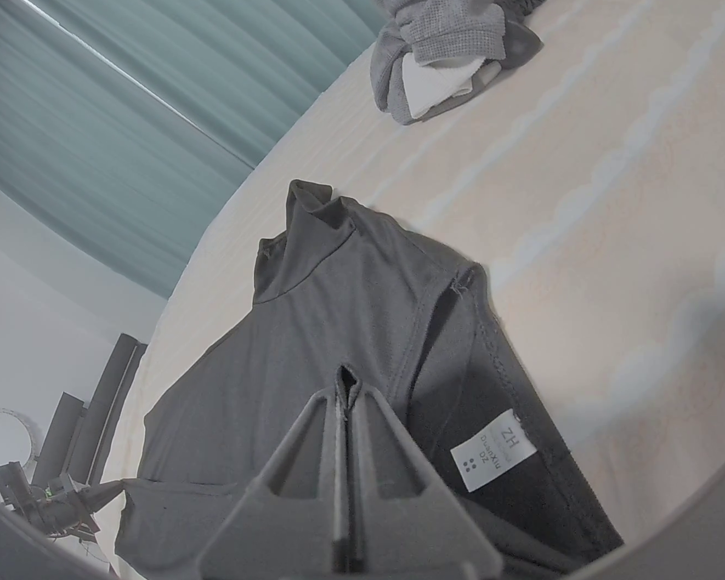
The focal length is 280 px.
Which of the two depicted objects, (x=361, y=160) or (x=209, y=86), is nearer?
(x=361, y=160)

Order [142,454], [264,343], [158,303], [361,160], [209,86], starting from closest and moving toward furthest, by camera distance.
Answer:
1. [264,343]
2. [361,160]
3. [142,454]
4. [209,86]
5. [158,303]

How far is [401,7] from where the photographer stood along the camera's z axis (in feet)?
0.694

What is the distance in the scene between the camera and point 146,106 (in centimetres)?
107.0

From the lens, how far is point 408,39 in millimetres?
198

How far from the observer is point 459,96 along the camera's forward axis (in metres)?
0.223

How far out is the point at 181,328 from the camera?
2.022 feet

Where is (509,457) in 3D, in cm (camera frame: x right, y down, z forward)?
(5.6, 6.5, 9.6)

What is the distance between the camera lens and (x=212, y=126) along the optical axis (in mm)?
1240

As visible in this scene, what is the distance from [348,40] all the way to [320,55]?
0.157 m

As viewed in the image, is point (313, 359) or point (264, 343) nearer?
point (313, 359)

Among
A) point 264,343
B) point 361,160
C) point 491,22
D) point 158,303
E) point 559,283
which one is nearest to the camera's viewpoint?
point 559,283

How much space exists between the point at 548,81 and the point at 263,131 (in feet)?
4.931

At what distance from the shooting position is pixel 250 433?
215 millimetres

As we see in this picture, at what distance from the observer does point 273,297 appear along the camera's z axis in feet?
0.979

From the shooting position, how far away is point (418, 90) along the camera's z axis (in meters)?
0.236

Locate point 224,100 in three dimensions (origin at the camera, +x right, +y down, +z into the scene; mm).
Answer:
(-711, -964, 1147)

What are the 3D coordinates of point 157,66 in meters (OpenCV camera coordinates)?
(-1.039, -1.098, 0.929)

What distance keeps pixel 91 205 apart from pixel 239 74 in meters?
1.464

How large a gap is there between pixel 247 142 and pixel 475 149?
152.8 centimetres

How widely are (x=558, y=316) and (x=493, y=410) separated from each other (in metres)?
0.048

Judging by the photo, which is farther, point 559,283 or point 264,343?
point 264,343

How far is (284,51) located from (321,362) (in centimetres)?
147.8
